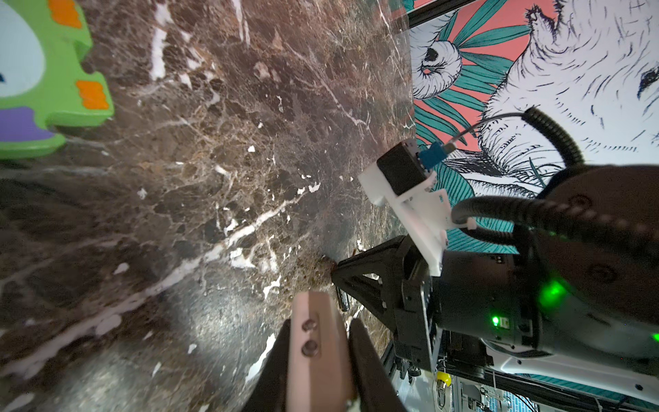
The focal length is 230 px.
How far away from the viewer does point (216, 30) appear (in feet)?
0.47

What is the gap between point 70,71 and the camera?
7.7cm

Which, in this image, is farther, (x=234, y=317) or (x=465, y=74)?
(x=465, y=74)

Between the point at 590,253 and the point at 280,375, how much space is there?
0.392 feet

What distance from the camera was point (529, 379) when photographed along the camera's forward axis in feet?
2.06

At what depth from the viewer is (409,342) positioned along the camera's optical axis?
165 mm

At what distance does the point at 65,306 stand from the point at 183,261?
4.3 cm

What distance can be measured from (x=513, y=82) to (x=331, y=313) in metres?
0.81

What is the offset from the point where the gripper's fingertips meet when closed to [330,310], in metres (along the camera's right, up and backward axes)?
(0.004, 0.012, 0.009)

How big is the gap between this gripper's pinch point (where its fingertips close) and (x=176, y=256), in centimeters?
8.1

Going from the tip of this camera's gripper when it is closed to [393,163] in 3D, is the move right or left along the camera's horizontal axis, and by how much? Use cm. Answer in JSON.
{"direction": "right", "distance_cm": 5.3}

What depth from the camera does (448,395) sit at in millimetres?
697

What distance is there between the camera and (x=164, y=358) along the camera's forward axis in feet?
0.36

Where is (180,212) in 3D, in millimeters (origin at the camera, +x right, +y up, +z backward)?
(-75, -7, -121)

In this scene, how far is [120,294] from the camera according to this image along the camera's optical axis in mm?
99

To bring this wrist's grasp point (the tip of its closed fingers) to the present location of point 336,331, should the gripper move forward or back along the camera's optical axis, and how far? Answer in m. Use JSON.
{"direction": "back", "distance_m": 0.017}

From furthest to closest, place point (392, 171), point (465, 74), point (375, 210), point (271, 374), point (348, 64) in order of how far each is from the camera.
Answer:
point (465, 74) → point (375, 210) → point (348, 64) → point (392, 171) → point (271, 374)

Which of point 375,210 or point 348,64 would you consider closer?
point 348,64

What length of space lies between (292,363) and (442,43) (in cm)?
88.5

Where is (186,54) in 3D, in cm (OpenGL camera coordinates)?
(-7.5, 7.5, -12.8)

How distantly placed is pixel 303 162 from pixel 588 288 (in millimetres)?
184

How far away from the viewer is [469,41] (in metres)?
0.67

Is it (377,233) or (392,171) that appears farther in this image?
(377,233)

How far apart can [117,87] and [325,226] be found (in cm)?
18.1

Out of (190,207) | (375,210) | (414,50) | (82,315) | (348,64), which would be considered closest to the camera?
(82,315)

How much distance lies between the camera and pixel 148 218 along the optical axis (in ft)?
0.36

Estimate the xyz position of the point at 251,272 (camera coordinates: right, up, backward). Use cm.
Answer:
(-4.9, -4.7, -15.7)
